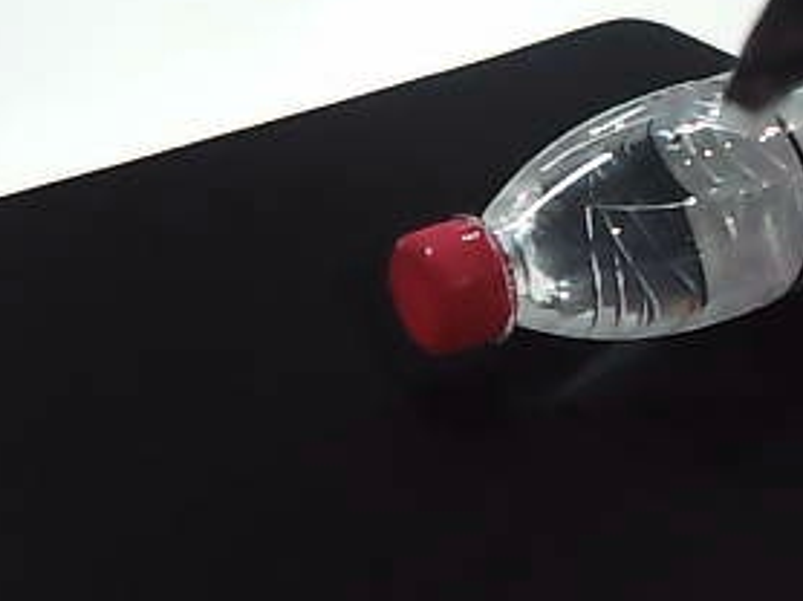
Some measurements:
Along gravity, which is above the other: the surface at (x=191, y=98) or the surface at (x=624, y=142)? the surface at (x=624, y=142)
